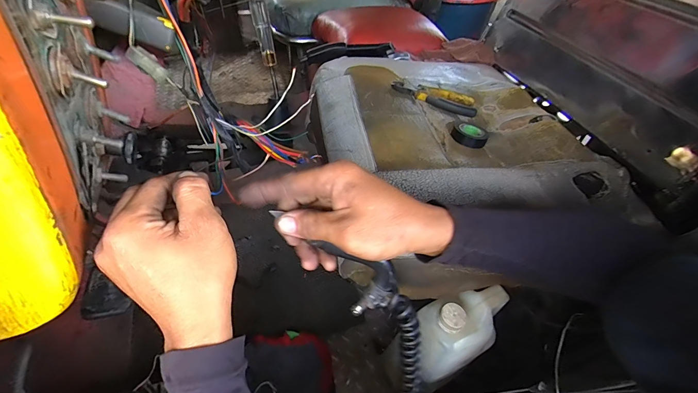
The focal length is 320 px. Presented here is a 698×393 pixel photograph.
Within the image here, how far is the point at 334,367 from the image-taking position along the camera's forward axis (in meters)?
0.578

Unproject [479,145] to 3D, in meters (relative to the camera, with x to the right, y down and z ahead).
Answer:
(0.196, -0.077, 0.488)

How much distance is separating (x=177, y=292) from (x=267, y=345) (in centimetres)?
41.5

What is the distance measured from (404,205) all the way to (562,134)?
442mm

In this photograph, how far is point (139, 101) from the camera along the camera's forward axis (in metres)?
1.101

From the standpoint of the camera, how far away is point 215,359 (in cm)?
21.6

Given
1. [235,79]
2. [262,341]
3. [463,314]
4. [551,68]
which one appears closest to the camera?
[463,314]

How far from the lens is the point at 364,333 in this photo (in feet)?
2.025

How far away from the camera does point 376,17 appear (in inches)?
36.74

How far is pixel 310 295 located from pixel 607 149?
585 millimetres

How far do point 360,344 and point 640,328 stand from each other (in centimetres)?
44.6

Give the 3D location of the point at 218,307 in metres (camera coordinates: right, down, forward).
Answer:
(-0.090, 0.077, 0.224)

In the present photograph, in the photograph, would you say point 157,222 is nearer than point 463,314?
Yes

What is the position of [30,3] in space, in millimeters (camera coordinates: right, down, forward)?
(-157, -95, 160)

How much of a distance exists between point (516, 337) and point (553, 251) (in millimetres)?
387

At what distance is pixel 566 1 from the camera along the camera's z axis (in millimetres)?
647

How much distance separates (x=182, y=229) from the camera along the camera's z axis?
224 mm

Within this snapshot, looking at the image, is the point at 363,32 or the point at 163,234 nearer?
the point at 163,234

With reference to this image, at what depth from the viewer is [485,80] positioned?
2.299ft

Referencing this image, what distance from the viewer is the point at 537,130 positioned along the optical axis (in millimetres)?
559

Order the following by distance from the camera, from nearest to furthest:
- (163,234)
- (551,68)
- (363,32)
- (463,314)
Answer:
(163,234)
(463,314)
(551,68)
(363,32)

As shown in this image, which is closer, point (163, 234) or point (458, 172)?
point (163, 234)

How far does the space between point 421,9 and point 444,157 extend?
2.531 ft
